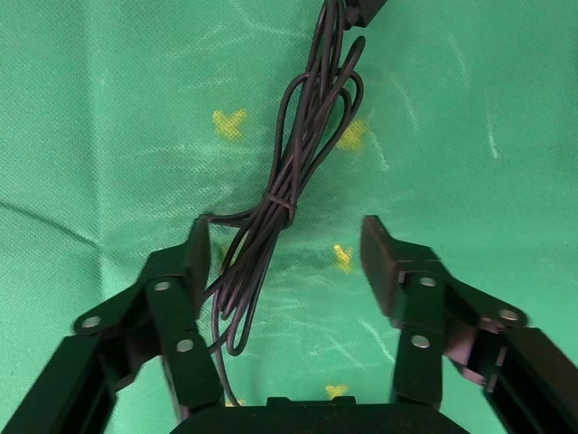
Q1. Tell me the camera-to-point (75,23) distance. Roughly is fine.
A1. 0.14 m.

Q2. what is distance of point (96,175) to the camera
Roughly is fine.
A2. 0.15 m.

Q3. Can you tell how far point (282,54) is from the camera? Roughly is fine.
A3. 0.16 m.

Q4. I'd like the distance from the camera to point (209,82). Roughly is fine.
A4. 0.15 m.

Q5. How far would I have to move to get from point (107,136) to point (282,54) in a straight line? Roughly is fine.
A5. 0.08 m.

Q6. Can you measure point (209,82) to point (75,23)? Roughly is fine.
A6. 0.05 m.

